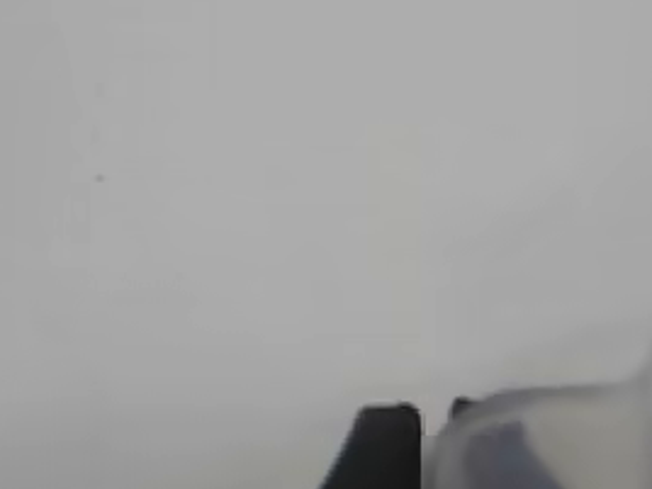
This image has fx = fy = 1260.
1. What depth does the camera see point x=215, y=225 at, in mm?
I'd estimate 259 mm.
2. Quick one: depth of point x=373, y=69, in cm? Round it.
Estimated at 29 cm.
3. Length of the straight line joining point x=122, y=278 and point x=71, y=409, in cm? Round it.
That's roughly 3 cm.
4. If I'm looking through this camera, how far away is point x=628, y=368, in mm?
Point x=628, y=368 sits about 224 mm away.
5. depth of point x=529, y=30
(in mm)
About 288 mm from the camera.
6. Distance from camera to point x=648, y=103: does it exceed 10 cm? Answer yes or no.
yes
